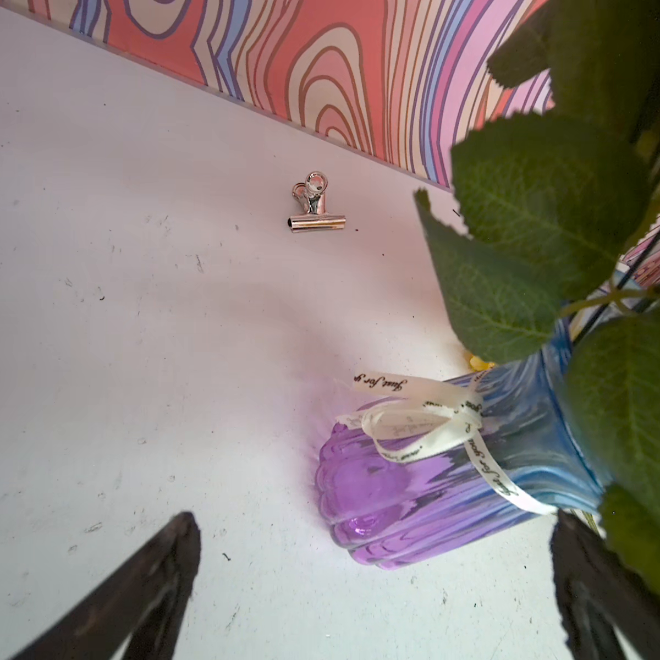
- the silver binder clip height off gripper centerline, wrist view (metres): up by 0.03
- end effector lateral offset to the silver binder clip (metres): left by 0.06
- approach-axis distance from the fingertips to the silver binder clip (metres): 0.34
